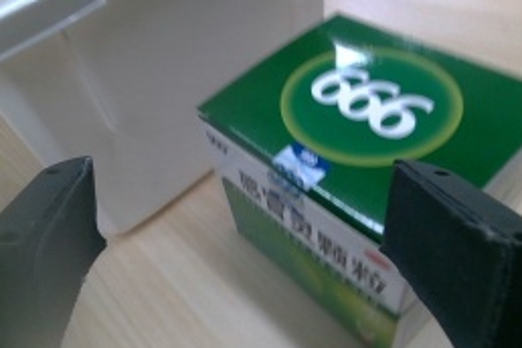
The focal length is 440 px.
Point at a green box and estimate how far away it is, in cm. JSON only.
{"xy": [361, 100], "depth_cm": 14.0}
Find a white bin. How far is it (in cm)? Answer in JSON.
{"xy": [102, 15], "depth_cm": 14.4}
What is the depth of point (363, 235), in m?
0.114
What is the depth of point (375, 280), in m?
0.123
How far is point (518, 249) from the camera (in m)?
0.063
